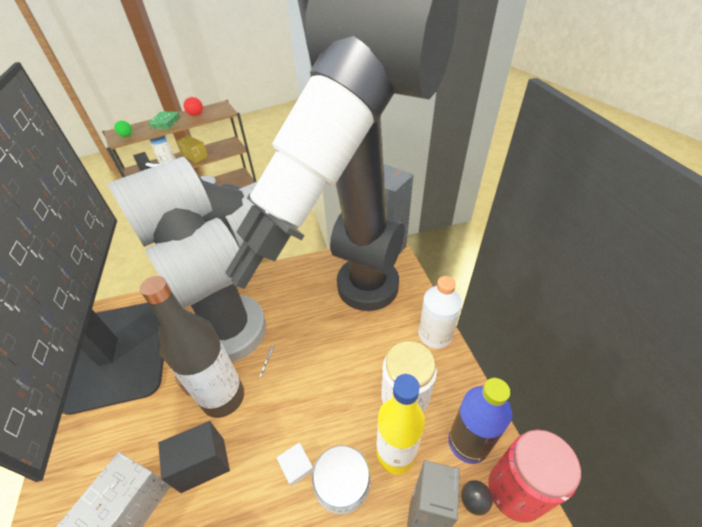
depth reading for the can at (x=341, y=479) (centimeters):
54.3
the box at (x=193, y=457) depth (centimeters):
53.0
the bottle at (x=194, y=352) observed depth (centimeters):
51.1
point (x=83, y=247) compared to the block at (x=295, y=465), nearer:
block at (x=295, y=465)
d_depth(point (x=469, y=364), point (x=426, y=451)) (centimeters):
10.0
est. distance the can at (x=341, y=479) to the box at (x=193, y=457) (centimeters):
20.9
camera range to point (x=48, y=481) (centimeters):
58.5
